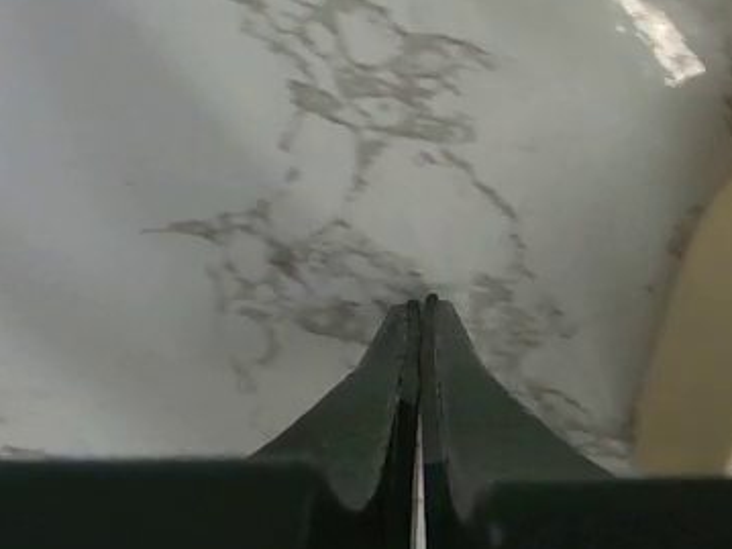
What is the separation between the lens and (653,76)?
0.454 ft

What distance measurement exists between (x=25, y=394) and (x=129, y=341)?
0.90 inches

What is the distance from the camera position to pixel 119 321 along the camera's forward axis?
153mm

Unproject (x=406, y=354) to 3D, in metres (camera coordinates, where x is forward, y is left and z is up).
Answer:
(0.115, -0.006, -0.011)

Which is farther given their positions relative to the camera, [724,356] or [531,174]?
[531,174]

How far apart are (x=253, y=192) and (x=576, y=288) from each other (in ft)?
0.208

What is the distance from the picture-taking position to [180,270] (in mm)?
150

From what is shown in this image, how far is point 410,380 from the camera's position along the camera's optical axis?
0.345ft

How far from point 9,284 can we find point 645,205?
4.65 inches

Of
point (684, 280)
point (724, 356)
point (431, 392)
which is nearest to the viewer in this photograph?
point (431, 392)

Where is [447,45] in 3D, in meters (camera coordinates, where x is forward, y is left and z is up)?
(0.137, -0.014, 0.040)

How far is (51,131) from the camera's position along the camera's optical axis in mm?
141

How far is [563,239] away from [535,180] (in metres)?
0.013

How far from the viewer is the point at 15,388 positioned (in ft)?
0.517

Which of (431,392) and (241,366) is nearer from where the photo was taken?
(431,392)

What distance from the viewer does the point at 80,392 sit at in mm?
158

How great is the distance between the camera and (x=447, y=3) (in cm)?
13.4
